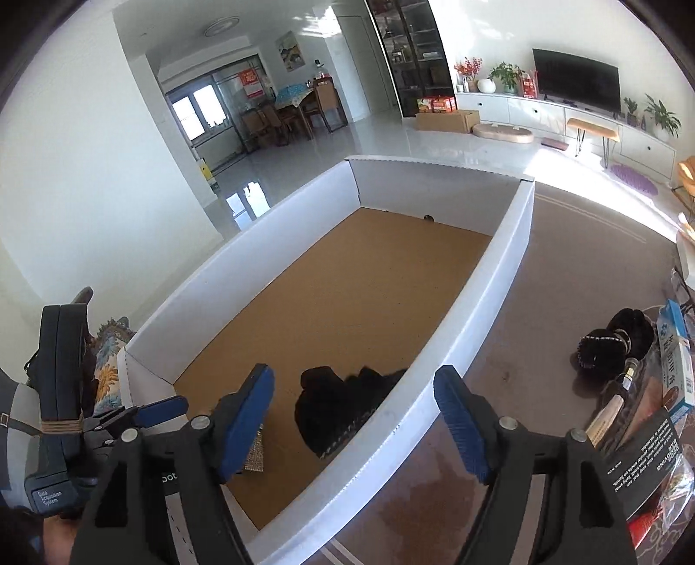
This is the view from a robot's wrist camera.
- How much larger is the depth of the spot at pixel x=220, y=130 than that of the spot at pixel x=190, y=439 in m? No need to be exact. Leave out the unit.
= 3.7
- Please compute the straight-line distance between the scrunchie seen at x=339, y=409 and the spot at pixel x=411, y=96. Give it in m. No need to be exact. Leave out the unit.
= 3.5
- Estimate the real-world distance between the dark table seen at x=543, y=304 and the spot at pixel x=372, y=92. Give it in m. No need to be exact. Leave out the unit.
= 4.8
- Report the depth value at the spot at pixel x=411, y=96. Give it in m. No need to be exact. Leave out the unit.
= 2.5
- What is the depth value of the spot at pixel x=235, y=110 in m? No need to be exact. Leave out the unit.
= 3.6
